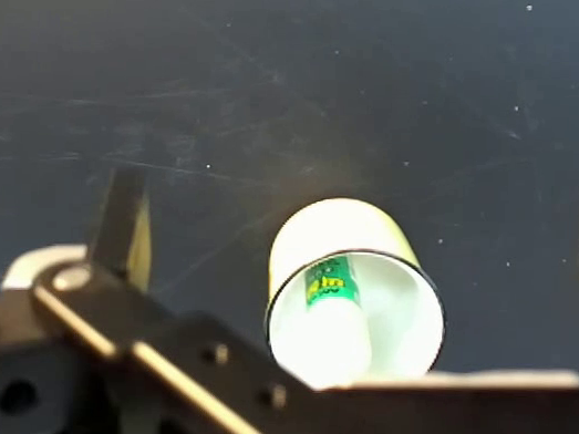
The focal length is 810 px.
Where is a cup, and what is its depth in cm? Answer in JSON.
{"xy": [348, 223], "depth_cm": 45.9}
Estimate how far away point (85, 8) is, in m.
0.473
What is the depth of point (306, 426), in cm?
7.9
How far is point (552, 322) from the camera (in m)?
0.519
